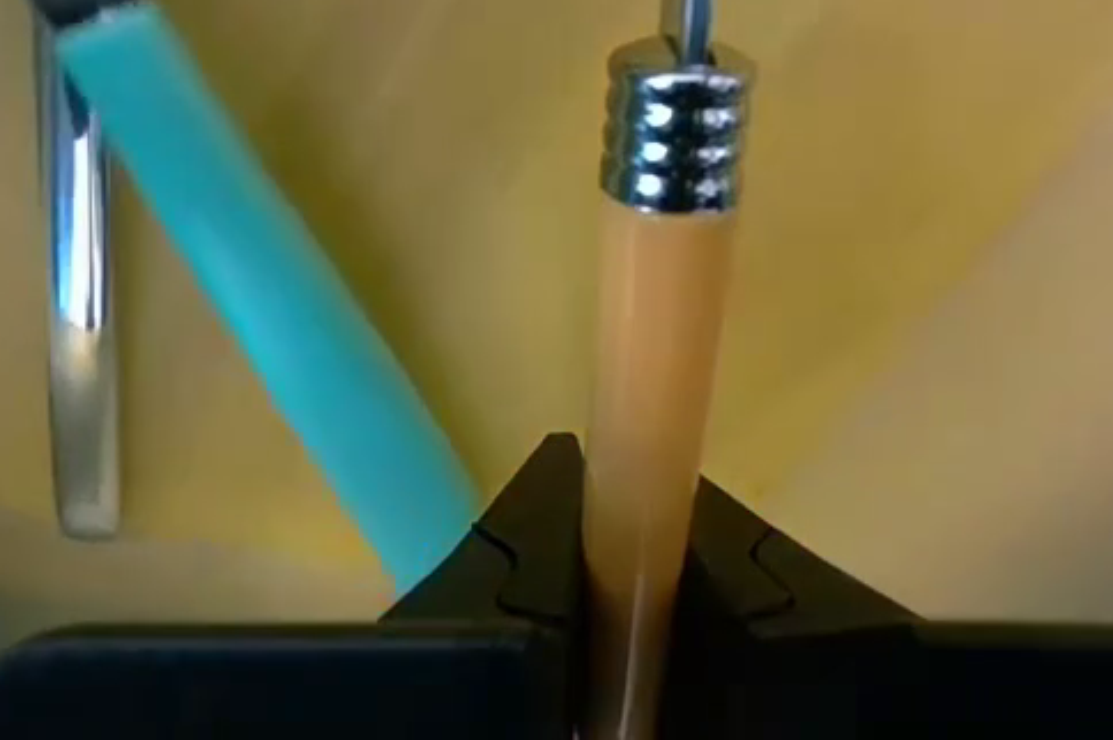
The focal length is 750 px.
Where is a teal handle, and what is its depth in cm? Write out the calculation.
Position in the image: (336, 384)
Edges: (223, 319), (321, 253)
Apparent span = √((321 − 223)² + (319 − 253)²) = 118 px
True span ≈ 1.4 cm
Depth = focal length × true span / apparent span = 750 × 1.4 / 118 = 8.9 cm
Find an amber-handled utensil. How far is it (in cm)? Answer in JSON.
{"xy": [679, 76], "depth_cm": 5.1}
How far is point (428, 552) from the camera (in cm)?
10.1
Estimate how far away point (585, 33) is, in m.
0.084
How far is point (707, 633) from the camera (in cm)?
6.5
